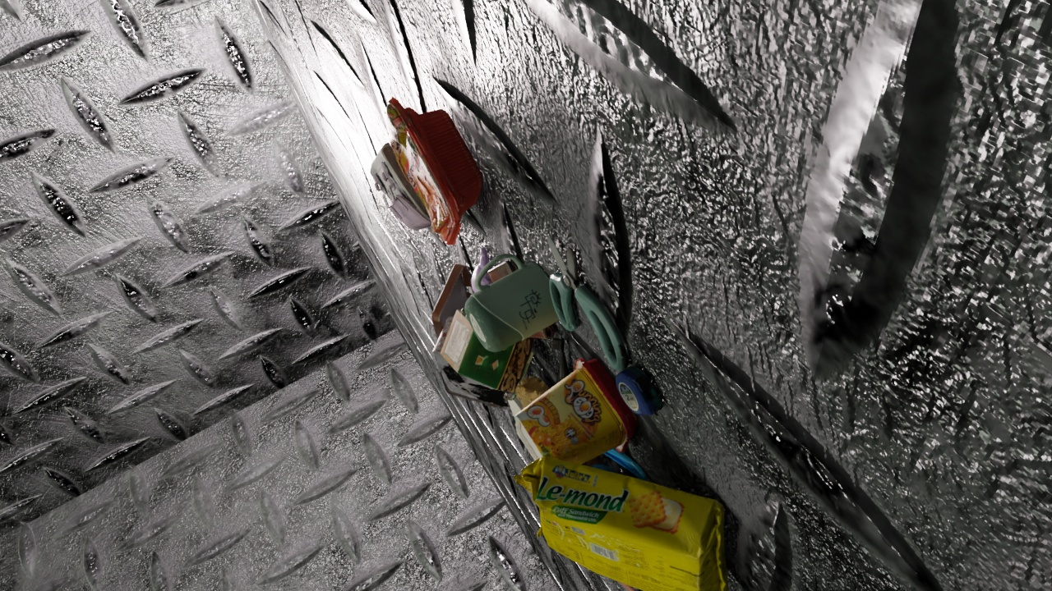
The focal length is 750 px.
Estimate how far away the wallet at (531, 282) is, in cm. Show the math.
Edge pixels: (499, 255), (546, 329)
True size across the view ≈ 12.5 cm
Size in the image = √((546 - 499)² + (329 - 255)²) = 88 px
Depth = focal length × true size / size in the image = 750 × 12.5 / 88 = 106.5 cm
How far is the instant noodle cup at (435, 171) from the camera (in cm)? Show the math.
Edge pixels: (391, 98), (459, 234)
True size across the view ≈ 20.6 cm
Size in the image = √((459 - 391)² + (234 - 98)²) = 152 px
Depth = focal length × true size / size in the image = 750 × 20.6 / 152 = 101.6 cm
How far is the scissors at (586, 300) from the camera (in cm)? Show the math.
Edge pixels: (549, 242), (625, 367)
True size across the view ≈ 16.5 cm
Size in the image = √((625 - 549)² + (367 - 242)²) = 146 px
Depth = focal length × true size / size in the image = 750 × 16.5 / 146 = 84.8 cm
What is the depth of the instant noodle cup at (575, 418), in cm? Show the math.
Edge pixels: (522, 442), (617, 389)
True size across the view ≈ 13.6 cm
Size in the image = √((617 - 522)² + (442 - 389)²) = 109 px
Depth = focal length × true size / size in the image = 750 × 13.6 / 109 = 93.6 cm
